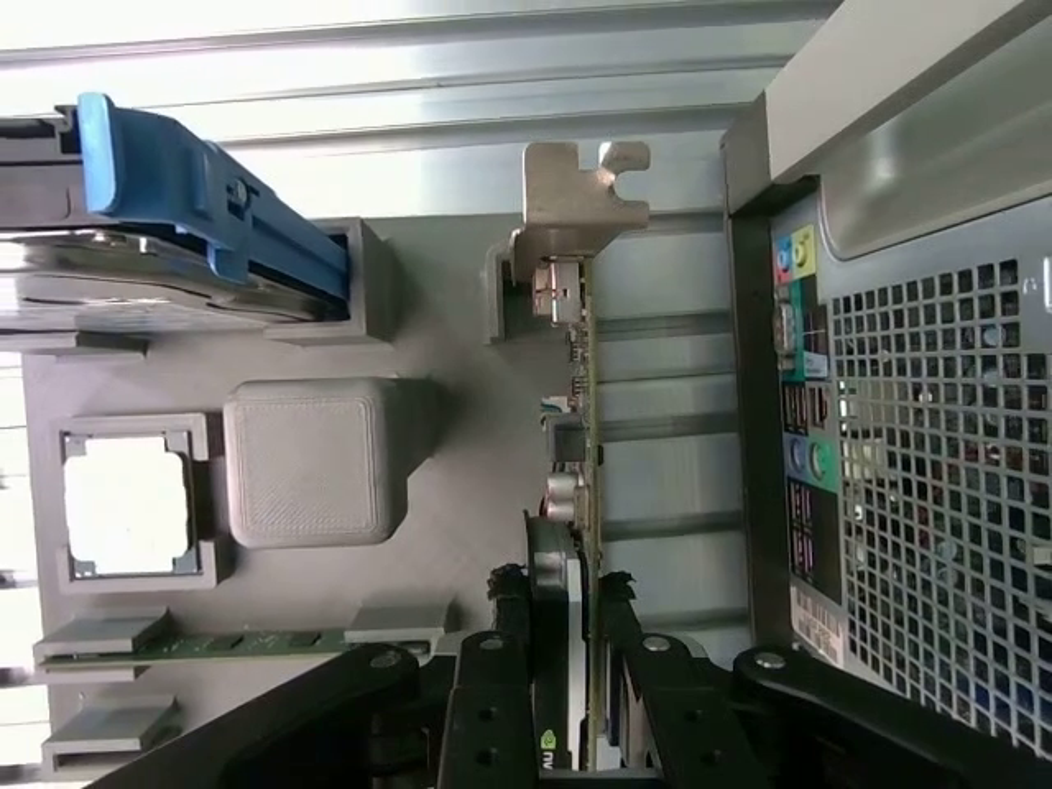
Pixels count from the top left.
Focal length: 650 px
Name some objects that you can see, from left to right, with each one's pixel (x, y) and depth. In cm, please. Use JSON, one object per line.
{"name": "hard drive", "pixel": [99, 280], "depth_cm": 11.3}
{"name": "gray rounded box", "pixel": [311, 462], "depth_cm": 10.8}

